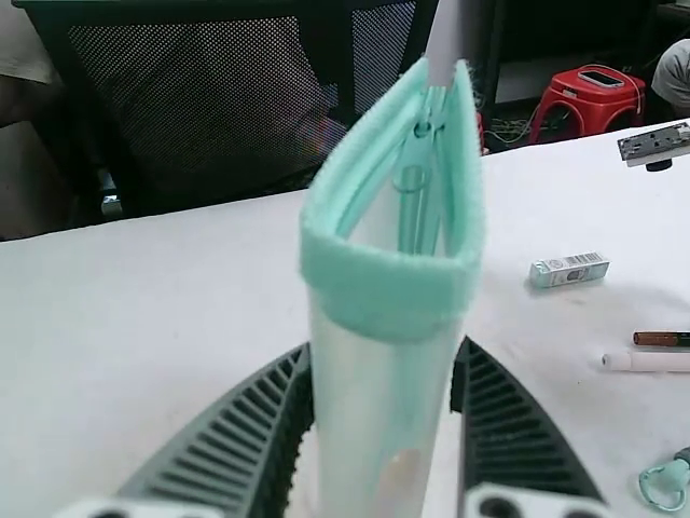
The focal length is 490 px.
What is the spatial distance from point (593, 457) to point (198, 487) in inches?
9.96

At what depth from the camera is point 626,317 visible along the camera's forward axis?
1.146ft

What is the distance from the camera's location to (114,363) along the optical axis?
33.7 cm

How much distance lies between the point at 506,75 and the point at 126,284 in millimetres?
1599

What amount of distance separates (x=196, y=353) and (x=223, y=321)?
3.4 cm

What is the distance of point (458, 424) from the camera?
28.6 cm

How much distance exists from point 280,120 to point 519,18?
49.45 inches

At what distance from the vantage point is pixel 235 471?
0.09 m

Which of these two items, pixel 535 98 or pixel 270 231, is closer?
pixel 270 231

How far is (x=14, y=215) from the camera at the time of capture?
1059 millimetres

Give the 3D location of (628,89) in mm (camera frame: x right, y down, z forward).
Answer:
(779, -474, 1346)

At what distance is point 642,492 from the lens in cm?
24.9

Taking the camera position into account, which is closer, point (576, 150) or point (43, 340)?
point (43, 340)

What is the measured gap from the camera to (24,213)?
1.10m

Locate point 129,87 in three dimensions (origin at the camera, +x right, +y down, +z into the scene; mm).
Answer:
(-244, -196, 554)

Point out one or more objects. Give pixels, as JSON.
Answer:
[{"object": "pouch", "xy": [388, 281]}]

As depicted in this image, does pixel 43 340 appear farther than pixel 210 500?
Yes

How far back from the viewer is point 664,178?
0.51 m
